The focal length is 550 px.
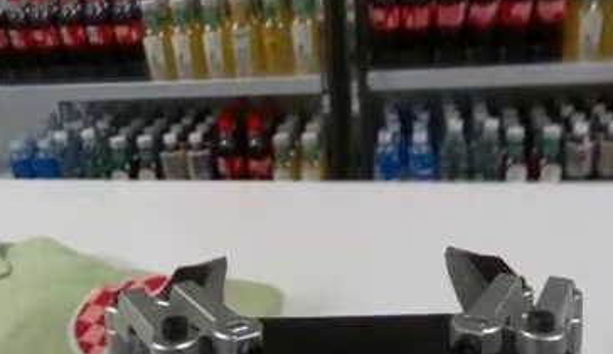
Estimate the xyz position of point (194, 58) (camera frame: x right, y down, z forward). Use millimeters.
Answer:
(-269, -287, 1326)

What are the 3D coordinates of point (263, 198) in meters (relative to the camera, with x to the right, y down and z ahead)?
(-0.042, 0.020, 0.547)

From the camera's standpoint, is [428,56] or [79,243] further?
[428,56]

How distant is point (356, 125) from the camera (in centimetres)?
121.1

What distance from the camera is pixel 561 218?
0.475 metres

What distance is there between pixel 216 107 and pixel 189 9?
0.338 meters

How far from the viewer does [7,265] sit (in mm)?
441

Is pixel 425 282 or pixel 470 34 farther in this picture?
pixel 470 34

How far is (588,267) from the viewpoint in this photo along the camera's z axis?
41.6cm

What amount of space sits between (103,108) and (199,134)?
0.389 metres

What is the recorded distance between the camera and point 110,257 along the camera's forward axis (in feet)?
1.600

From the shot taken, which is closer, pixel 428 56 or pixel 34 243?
pixel 34 243

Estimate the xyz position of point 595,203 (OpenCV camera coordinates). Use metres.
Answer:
(0.261, 0.023, 0.489)

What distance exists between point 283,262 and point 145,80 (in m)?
1.031

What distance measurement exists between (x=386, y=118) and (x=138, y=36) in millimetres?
644

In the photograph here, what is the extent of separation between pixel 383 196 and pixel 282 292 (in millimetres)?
158

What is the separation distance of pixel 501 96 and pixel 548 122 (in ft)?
0.581

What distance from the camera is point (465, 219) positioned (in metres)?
0.482

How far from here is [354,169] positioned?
1.254 meters

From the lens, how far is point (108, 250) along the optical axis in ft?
1.625

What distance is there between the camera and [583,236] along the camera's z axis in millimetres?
449
